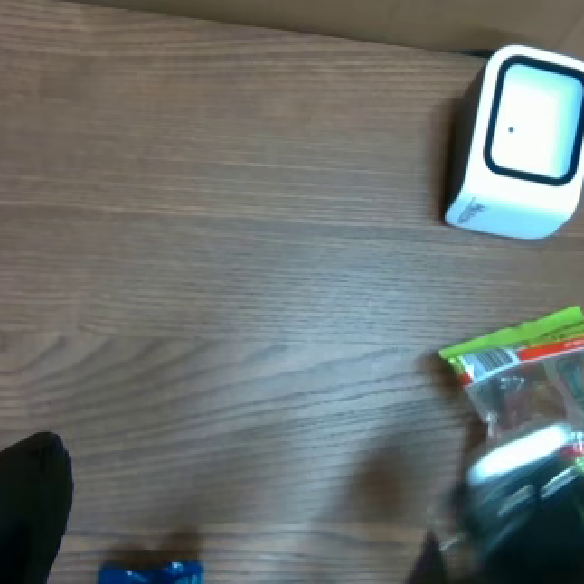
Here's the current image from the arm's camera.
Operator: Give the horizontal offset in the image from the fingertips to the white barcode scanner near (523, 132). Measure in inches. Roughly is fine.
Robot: 4 inches right, roughly.
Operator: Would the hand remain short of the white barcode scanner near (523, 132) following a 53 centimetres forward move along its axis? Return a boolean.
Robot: False
